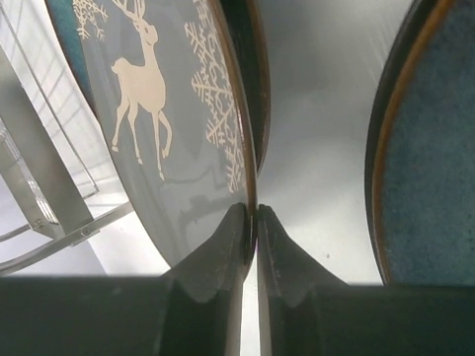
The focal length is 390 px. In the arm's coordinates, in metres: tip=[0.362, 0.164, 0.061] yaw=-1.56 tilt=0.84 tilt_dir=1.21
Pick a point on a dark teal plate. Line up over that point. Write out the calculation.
Dark teal plate: at (466, 185)
Going straight down, the gripper lands at: (330, 163)
Offset right in the picture: about 0.062 m
Offset up in the picture: about 0.036 m (measured in the arm's xy plane; from this camera angle, the point appears below the landing spot)
Picture right, in the arm's axes = (cos(yaw), sin(yaw)) = (cos(-1.56), sin(-1.56)) = (0.011, -1.000)
Picture up, in the arm's axes = (-sin(yaw), cos(yaw)) = (1.000, 0.011)
Move = offset right * picture right + offset up * picture up = 0.062 * (0.011, -1.000) + 0.036 * (1.000, 0.011) = (0.037, -0.062) m
Target = tip + move = (0.362, 0.164) + (0.037, -0.062) = (0.399, 0.102) m
Distance to move = sqrt(0.037^2 + (-0.062)^2) = 0.072 m
Lined up to begin with (within 0.02 m)? 0.072 >= 0.02, so no
